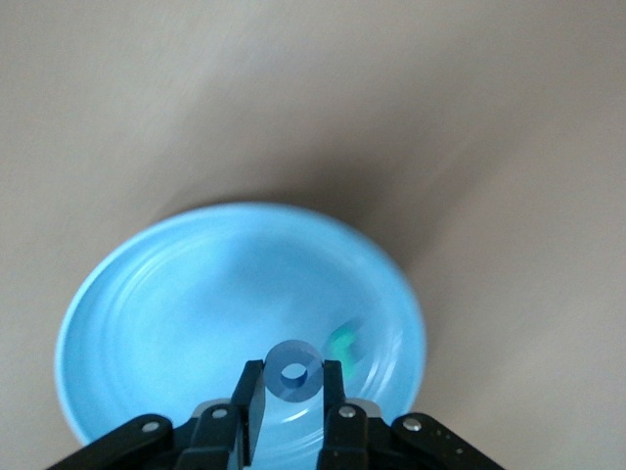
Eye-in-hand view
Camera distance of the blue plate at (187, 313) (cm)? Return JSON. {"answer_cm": 21.4}
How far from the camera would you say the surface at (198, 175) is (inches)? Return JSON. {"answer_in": 7.7}
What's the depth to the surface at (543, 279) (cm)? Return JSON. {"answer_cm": 24.6}
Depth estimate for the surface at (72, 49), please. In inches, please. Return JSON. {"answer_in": 6.7}
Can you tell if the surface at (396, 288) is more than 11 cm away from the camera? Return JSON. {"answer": true}
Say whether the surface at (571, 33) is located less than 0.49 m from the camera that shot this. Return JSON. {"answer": true}
